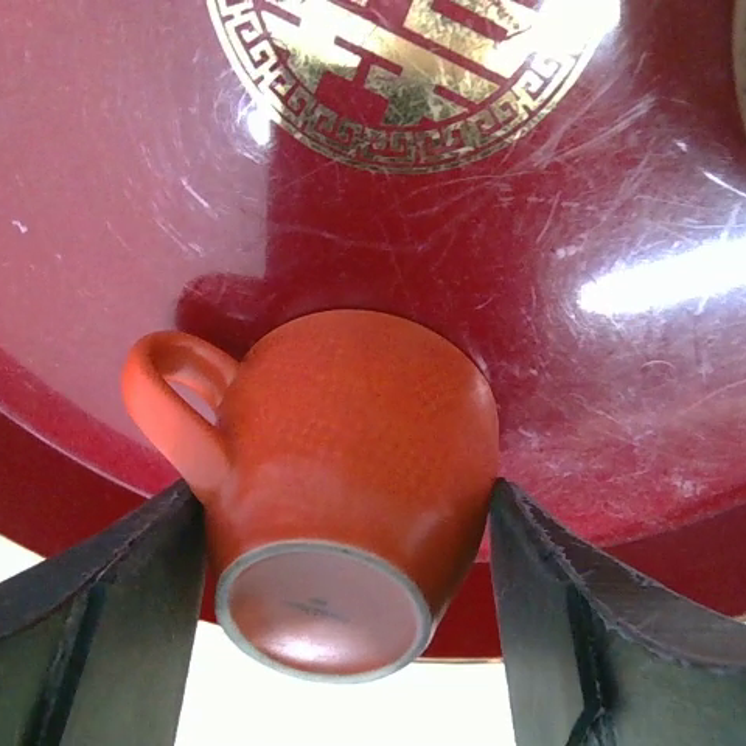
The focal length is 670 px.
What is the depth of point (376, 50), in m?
0.119
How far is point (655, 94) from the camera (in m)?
0.118
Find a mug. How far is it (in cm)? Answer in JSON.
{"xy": [336, 465], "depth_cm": 11.8}
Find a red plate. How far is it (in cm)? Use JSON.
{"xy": [39, 171], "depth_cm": 13.6}
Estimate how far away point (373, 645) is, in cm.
12.2
